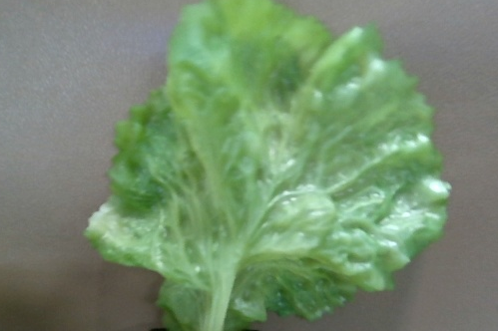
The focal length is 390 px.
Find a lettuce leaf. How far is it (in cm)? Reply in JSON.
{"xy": [275, 183], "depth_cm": 11.5}
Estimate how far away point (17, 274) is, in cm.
16.1
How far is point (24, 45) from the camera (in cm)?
13.2
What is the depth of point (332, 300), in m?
0.131
